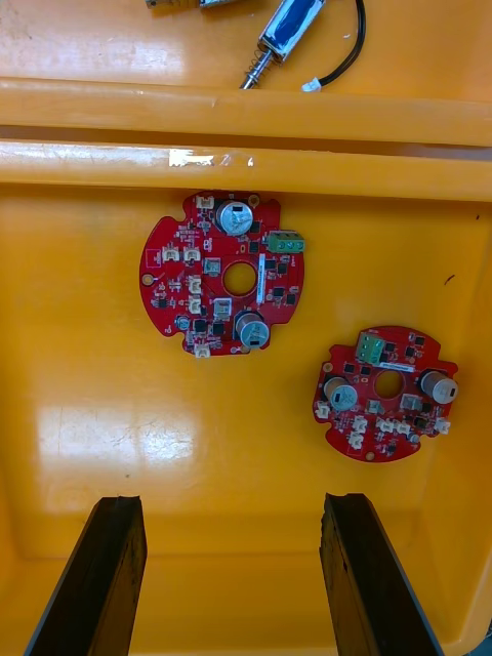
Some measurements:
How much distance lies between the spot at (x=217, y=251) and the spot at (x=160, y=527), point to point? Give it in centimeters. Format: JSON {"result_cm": 20.9}
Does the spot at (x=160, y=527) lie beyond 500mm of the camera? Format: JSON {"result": false}
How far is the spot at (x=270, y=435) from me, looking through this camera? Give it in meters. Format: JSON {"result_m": 0.268}
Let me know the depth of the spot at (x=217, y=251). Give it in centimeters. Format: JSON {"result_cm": 21.5}
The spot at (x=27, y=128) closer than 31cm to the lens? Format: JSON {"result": true}
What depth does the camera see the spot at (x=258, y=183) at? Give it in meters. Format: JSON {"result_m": 0.153}
